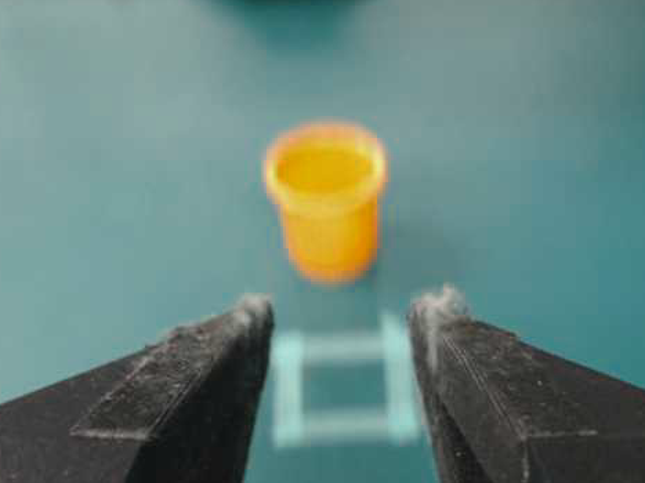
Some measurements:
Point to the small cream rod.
I can't find the small cream rod in this picture.

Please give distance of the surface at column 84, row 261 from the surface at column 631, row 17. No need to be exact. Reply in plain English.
Measured in 3D, the distance from the surface at column 84, row 261 to the surface at column 631, row 17 is 437 mm.

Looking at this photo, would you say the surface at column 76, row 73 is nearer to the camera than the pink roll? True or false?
I can't find the pink roll in this picture.

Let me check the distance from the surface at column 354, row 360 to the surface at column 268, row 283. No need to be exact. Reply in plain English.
In the real scene, the surface at column 354, row 360 and the surface at column 268, row 283 are separated by 72 mm, point to point.

